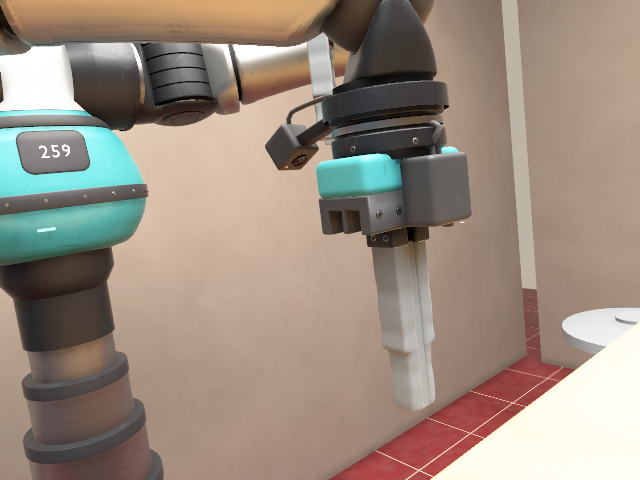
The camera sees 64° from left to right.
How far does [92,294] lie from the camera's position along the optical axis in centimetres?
59.6

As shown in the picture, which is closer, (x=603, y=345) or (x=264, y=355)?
(x=603, y=345)

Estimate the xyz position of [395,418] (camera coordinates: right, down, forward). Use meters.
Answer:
(0.284, 0.671, 1.920)

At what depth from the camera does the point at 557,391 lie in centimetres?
56.1

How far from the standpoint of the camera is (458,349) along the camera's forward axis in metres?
2.172

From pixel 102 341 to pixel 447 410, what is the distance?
1762mm

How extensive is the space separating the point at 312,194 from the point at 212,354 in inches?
22.97

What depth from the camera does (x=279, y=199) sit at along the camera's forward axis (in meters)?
1.558

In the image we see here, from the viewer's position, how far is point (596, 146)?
6.863ft

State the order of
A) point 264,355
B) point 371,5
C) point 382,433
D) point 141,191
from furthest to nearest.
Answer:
point 382,433, point 264,355, point 141,191, point 371,5

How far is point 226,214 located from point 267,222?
141 mm

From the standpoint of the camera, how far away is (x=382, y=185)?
0.257 m

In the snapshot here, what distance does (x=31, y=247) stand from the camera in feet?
1.746

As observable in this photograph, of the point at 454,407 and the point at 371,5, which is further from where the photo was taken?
the point at 454,407

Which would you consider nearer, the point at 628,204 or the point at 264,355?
the point at 264,355

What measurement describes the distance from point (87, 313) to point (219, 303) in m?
0.847

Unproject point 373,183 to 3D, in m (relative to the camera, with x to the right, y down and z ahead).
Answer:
(0.026, -0.028, 0.253)

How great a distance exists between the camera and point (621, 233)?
81.74 inches

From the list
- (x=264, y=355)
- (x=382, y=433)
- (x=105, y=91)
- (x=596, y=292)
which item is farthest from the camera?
(x=596, y=292)

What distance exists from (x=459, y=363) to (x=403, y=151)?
2.077 m

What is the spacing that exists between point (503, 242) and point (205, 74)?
2.011 m

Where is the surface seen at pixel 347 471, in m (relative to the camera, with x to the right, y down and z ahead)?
(0.094, 0.790, 1.742)

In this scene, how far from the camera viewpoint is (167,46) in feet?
2.088
